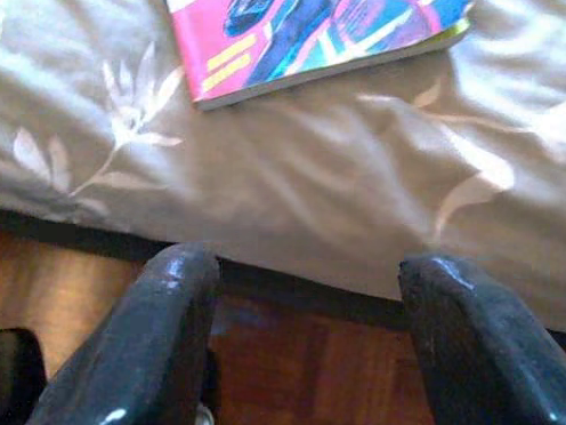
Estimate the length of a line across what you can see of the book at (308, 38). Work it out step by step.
Real size ≈ 14.6 cm
Opposite edges: (177, 38), (458, 38)
Size in the image = 458 − 177 = 281 px
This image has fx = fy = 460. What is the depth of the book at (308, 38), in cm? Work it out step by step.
Depth = focal length × real size ÷ size in the image = 460 × 14.6 ÷ 281 = 23.9 cm
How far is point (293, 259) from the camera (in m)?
0.300
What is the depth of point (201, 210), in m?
0.271
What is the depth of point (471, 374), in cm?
7.0
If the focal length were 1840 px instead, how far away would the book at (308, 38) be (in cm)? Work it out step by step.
Depth = focal length × real size ÷ size in the image = 1840 × 14.6 ÷ 281 = 95.6 cm
